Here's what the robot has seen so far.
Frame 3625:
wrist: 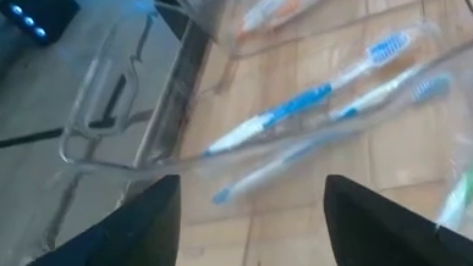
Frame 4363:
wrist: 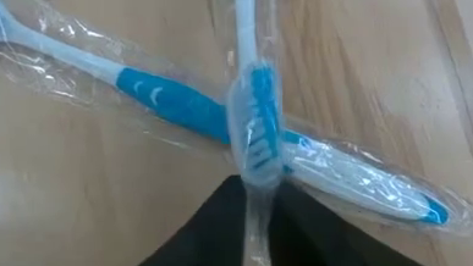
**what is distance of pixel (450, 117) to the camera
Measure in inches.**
6.1 inches

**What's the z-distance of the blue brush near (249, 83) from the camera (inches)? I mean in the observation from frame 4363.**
4.2 inches

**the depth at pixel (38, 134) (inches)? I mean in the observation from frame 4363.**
4.4 inches

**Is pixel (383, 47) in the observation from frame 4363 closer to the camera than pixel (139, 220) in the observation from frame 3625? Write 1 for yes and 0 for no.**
0

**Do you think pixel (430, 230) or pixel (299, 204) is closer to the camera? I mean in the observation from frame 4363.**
pixel (299, 204)

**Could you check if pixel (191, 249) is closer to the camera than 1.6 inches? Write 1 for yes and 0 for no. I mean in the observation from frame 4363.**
0

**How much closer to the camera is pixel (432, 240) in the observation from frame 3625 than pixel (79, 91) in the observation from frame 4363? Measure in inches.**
1.8 inches

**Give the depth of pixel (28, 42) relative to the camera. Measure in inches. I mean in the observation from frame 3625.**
142.4 inches

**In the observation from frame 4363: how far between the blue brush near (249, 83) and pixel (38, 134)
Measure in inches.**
2.5 inches

